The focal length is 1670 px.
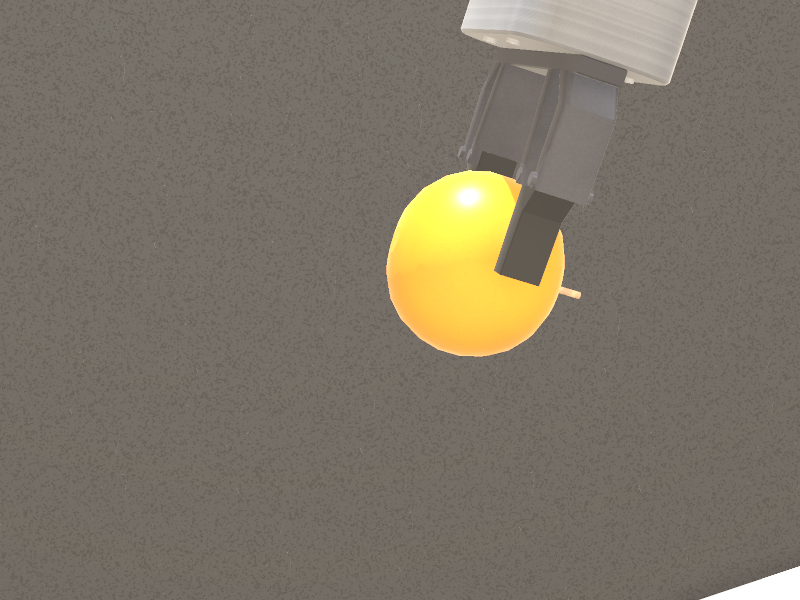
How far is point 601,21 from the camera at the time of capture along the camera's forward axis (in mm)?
518

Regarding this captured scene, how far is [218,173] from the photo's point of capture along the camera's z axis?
8.981 feet

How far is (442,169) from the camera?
2773mm

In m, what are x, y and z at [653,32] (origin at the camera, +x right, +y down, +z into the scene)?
(0.080, -0.084, 0.522)

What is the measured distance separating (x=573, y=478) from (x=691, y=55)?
747 mm

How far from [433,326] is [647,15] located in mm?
125

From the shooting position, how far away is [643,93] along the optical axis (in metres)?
2.79

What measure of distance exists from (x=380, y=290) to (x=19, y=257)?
59.6 centimetres

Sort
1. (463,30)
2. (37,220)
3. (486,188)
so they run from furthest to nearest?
(37,220) → (463,30) → (486,188)

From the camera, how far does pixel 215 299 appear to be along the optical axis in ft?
9.08

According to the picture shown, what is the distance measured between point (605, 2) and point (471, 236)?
8.8 cm

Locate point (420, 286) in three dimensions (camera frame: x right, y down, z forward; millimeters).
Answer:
(7, -5, 557)

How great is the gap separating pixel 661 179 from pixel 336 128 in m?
0.56

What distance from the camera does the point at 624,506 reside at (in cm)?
289.3

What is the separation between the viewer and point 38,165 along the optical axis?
2707 millimetres

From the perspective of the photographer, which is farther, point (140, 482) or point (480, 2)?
point (140, 482)

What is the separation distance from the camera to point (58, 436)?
2776 mm

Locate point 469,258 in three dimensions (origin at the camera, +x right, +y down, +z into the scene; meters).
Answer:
(0.023, -0.014, 0.549)

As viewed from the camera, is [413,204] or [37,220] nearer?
[413,204]

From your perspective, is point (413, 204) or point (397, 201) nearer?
point (413, 204)

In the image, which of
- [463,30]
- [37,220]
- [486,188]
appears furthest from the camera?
[37,220]

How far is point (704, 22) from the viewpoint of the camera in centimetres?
278.0

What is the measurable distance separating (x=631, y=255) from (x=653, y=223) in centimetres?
6.6
